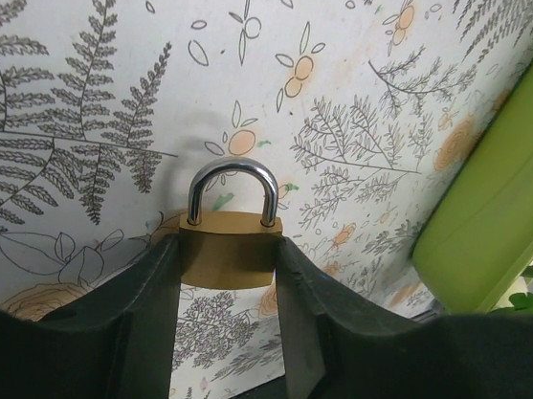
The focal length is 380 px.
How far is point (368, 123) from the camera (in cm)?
19.1
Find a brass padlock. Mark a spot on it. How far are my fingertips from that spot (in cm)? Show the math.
Where the fingertips would meet: pixel (228, 244), depth ≈ 14.9 cm
Brass padlock: pixel (227, 247), depth ≈ 13.8 cm
Ahead = object depth - fingertip depth = 13.8 - 14.9 = -1.1 cm
Right of the fingertips ≈ 0.0 cm
Down from the fingertips ≈ 0.0 cm
Total distance = √(ahead² + right² + down²) = √((-1.1)² + 0.0² + 0.0²) = 1.1 cm
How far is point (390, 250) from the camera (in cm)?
32.3
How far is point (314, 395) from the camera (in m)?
0.072
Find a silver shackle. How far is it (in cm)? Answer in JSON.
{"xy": [230, 164], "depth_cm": 12.3}
